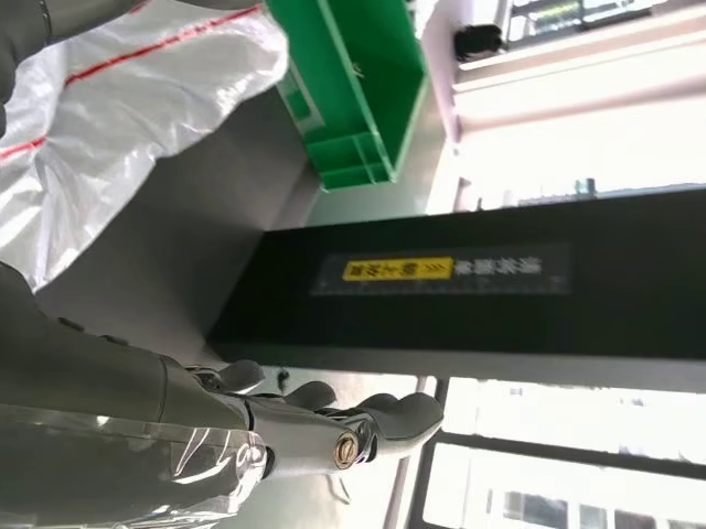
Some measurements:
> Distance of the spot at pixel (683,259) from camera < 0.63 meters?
yep
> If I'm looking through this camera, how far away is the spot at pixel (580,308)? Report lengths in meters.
0.326 meters
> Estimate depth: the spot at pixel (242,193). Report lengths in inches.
19.6 inches
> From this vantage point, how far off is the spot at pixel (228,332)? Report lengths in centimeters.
43.3 centimeters
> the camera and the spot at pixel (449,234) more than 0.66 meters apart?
nope
